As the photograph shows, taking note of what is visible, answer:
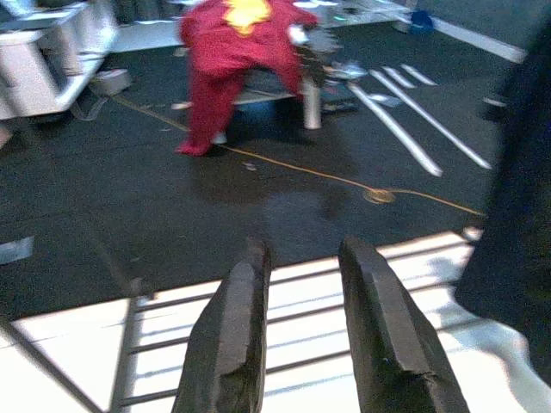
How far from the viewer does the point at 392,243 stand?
1014mm

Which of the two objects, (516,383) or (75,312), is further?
(75,312)

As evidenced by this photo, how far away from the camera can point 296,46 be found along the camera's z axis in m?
1.130

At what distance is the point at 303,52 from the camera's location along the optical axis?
111.8 centimetres

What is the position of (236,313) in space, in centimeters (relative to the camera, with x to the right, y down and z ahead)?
(-0.8, 2.1, 6.8)

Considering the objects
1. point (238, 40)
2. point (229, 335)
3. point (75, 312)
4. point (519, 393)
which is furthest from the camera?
point (238, 40)

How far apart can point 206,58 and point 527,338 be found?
1136mm

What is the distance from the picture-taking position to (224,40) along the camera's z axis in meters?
1.191

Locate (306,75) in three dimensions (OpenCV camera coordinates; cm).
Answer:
(9.3, -43.9, 116.8)

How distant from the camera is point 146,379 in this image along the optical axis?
79.9cm

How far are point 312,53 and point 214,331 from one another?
3.808ft

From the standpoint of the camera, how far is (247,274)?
7.9cm

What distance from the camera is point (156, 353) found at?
0.842 m

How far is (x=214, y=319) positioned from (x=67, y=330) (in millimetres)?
1021

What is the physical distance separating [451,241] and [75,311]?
1060mm

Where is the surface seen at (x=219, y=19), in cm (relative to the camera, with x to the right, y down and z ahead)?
(-21.3, -67.6, 125.8)

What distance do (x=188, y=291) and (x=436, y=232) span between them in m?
0.732

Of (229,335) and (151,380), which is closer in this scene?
(229,335)

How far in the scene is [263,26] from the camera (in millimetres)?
1230

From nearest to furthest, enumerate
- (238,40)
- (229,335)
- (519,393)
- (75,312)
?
(229,335)
(519,393)
(75,312)
(238,40)

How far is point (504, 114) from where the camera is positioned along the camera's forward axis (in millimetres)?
603

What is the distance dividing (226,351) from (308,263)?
3.111 feet
